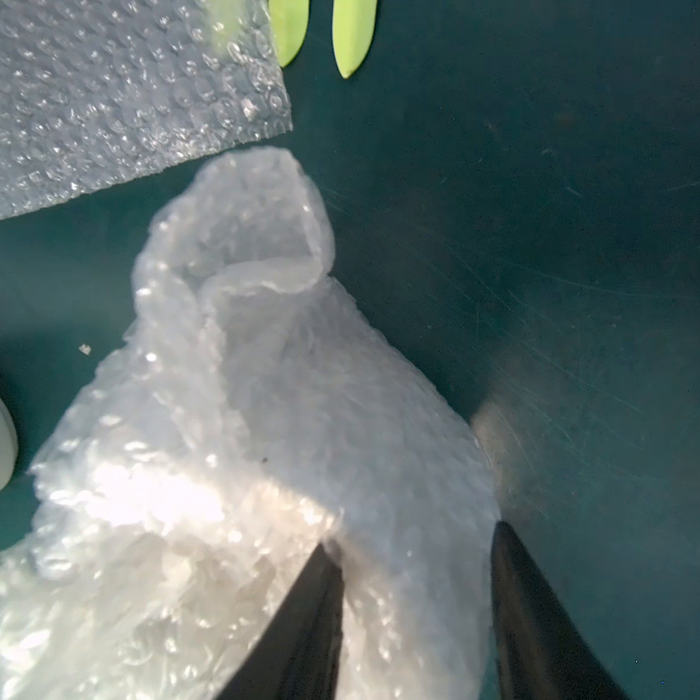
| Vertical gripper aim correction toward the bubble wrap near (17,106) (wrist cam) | Up. |
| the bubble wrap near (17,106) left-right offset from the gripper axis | Left by 17.6 cm. |
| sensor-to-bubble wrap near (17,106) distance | 17.5 cm. |
